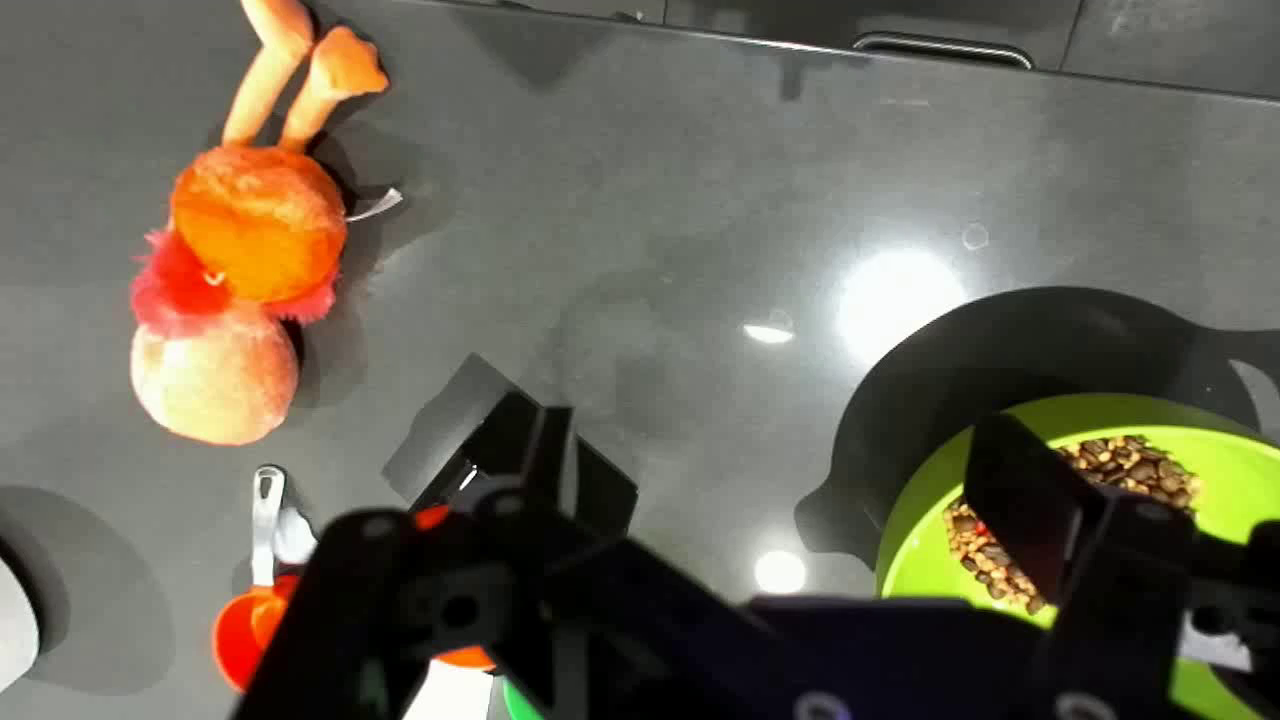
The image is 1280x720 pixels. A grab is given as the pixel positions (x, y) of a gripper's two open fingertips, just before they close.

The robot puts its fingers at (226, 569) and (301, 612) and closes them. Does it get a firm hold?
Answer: Yes

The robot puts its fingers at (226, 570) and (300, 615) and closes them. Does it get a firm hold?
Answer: Yes

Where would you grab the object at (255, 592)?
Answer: [[217, 587], [288, 633]]

